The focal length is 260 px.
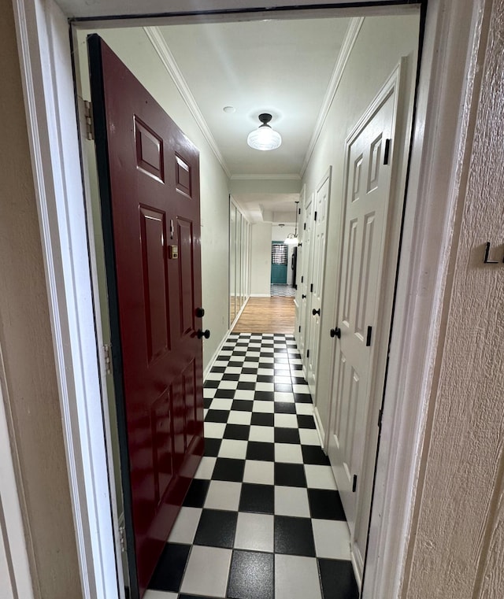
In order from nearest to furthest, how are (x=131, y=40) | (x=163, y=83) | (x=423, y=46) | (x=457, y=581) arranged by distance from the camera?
(x=423, y=46)
(x=457, y=581)
(x=131, y=40)
(x=163, y=83)

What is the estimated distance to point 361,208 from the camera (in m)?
1.27

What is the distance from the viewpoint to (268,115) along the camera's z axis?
2.50 meters

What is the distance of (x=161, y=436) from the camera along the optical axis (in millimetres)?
1195

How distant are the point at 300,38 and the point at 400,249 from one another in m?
1.66

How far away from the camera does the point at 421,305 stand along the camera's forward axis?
2.06ft

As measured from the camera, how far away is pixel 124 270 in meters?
0.88

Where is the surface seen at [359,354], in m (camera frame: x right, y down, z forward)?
(0.51, 0.26, 1.24)

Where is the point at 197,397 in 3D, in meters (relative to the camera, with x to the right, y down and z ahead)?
(-0.36, 0.65, 1.72)

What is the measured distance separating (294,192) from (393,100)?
371 cm

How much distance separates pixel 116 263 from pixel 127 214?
18 cm

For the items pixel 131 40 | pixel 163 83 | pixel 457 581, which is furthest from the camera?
pixel 163 83

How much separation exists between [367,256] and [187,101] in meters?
2.04

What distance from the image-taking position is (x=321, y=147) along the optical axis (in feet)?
8.14

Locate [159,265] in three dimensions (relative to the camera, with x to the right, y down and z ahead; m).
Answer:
(-0.40, -0.15, 1.14)

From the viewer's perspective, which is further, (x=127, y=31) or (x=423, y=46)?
(x=127, y=31)

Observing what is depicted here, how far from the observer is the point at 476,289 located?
1.97 feet

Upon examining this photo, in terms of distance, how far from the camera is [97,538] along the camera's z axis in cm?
84

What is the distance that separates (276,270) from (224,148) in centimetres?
914

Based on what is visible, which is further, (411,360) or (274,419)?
(274,419)

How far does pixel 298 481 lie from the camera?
1650 millimetres

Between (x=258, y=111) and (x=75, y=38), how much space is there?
6.97ft

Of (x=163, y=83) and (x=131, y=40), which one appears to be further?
(x=163, y=83)
